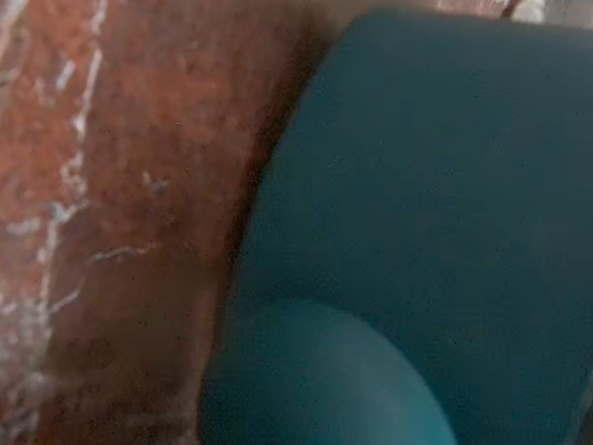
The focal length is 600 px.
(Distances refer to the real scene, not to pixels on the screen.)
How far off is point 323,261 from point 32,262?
1.59 inches

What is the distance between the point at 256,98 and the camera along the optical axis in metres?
0.09

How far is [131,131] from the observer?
71 millimetres

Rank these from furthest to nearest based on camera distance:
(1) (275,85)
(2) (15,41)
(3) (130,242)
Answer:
(1) (275,85) > (3) (130,242) > (2) (15,41)

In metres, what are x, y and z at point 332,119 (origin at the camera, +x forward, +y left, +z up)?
(0.091, -0.004, 0.014)

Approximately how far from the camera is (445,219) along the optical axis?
80mm

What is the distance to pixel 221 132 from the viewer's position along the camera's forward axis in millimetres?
88

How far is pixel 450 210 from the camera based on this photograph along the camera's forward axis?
0.08 meters

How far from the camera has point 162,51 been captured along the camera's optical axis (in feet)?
0.24

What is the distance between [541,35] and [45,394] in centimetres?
8.0

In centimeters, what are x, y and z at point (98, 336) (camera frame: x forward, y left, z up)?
(7.4, 2.6, -1.4)

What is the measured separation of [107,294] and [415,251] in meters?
0.04

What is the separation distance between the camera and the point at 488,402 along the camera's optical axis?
7.6 centimetres

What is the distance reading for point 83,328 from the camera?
0.233ft

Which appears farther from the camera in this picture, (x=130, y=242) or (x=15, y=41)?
(x=130, y=242)

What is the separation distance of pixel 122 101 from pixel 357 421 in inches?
1.74

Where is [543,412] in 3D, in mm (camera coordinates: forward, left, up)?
(74, -27, -20)

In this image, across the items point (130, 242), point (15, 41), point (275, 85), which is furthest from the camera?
point (275, 85)

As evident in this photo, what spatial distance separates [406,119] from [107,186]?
1.64 inches

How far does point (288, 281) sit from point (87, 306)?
0.03 m

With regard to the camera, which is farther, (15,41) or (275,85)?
(275,85)

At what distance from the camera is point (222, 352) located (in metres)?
0.08
